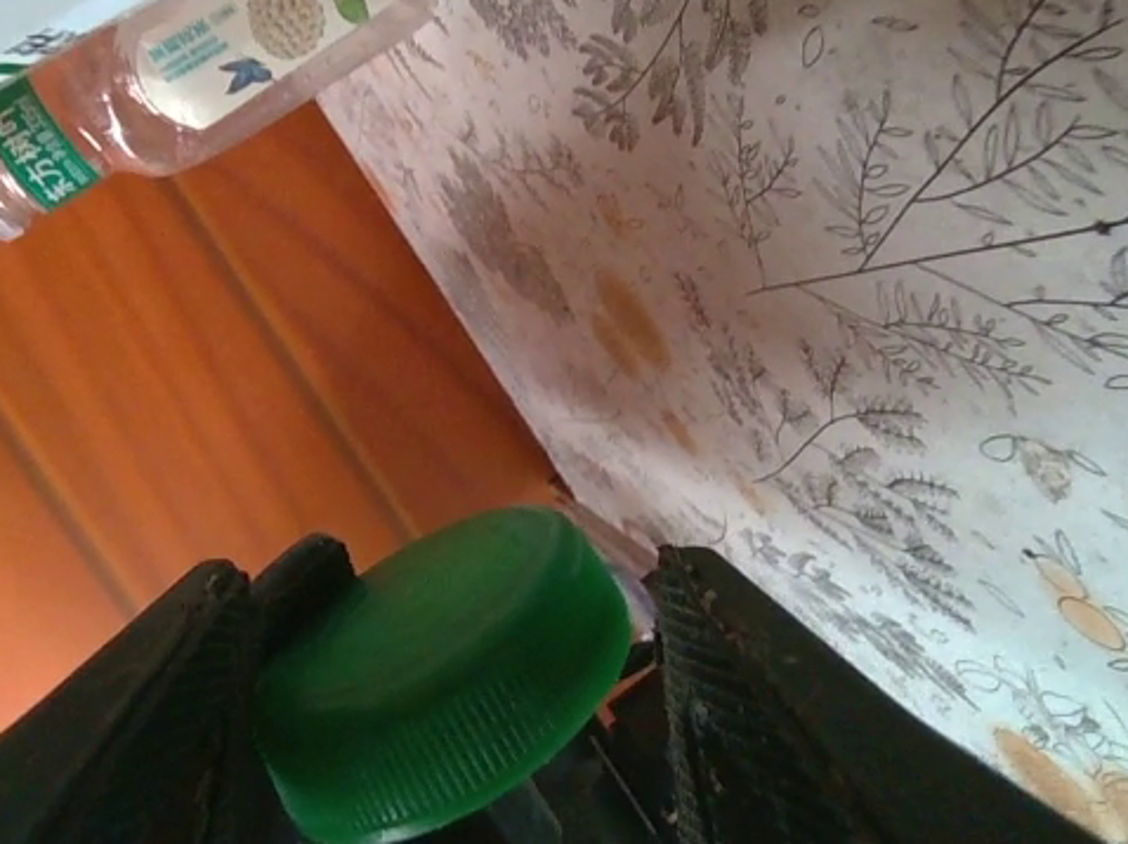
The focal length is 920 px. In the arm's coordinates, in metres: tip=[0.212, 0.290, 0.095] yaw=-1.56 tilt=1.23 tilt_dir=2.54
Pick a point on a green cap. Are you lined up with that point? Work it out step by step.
Green cap: at (466, 658)
Going straight down, the gripper lands at: (538, 542)
Gap right in the image ~ 0.004 m
Gap up in the image ~ 0.009 m (measured parallel to the ground, though from here the point appears below the landing spot)
Image right, in the arm's axes = (cos(yaw), sin(yaw)) = (cos(-1.56), sin(-1.56)) = (0.011, -1.000)
Image up, in the arm's axes = (-sin(yaw), cos(yaw)) = (1.000, 0.011)
Move = gap right * image right + gap up * image up = 0.004 * (0.011, -1.000) + 0.009 * (1.000, 0.011) = (0.009, -0.004) m
New position = tip + move = (0.212, 0.290) + (0.009, -0.004) = (0.221, 0.286) m
Distance to move = sqrt(0.009**2 + (-0.004)**2) = 0.010 m
Lined up (within 0.02 m)? 0.010 < 0.02, so yes
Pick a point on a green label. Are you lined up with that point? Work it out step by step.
Green label: at (31, 142)
Going straight down, the gripper lands at: (538, 542)
Gap right in the image ~ -0.156 m
Gap up in the image ~ -0.140 m (measured parallel to the ground, though from here the point appears above the landing spot)
Image right, in the arm's axes = (cos(yaw), sin(yaw)) = (cos(-1.56), sin(-1.56)) = (0.011, -1.000)
Image up, in the arm's axes = (-sin(yaw), cos(yaw)) = (1.000, 0.011)
Move = gap right * image right + gap up * image up = -0.156 * (0.011, -1.000) + (-0.140) * (1.000, 0.011) = (-0.142, 0.154) m
New position = tip + move = (0.212, 0.290) + (-0.142, 0.154) = (0.070, 0.444) m
Distance to move = sqrt((-0.142)**2 + 0.154**2) = 0.209 m
Lined up (within 0.02 m)? 0.209 >= 0.02, so no
